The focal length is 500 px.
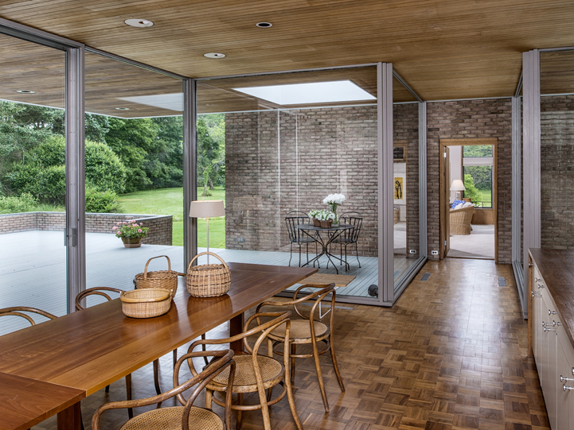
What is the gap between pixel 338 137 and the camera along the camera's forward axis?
6018 millimetres

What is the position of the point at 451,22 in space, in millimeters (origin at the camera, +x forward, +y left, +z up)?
(4092, -1359, 1589)

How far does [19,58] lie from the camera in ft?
13.9

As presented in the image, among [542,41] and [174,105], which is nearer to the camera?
[542,41]

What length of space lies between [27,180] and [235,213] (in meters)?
2.70

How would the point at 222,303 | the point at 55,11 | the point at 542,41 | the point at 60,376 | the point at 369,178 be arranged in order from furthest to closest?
1. the point at 369,178
2. the point at 542,41
3. the point at 55,11
4. the point at 222,303
5. the point at 60,376

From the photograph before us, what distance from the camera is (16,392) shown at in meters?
1.78

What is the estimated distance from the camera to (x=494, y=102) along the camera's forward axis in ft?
28.7

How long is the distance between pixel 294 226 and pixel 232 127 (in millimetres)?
1526

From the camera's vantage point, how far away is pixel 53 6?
374cm

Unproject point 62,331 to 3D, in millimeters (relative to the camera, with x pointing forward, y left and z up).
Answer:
(2478, 1094, -567)

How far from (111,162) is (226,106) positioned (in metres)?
1.86

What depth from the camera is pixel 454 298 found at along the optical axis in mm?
6276

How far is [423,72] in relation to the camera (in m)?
6.32

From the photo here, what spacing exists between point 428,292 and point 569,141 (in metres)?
2.58

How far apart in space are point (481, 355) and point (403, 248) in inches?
120

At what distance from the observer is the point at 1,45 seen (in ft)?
13.3

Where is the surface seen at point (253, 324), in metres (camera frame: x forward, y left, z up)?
(5.05, 0.33, -1.10)

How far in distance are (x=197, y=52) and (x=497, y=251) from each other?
21.0ft

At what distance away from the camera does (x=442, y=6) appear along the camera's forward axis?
3700 millimetres

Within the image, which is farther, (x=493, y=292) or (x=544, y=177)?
(x=493, y=292)

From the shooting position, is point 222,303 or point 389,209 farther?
point 389,209

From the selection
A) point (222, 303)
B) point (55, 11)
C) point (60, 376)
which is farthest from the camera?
point (55, 11)
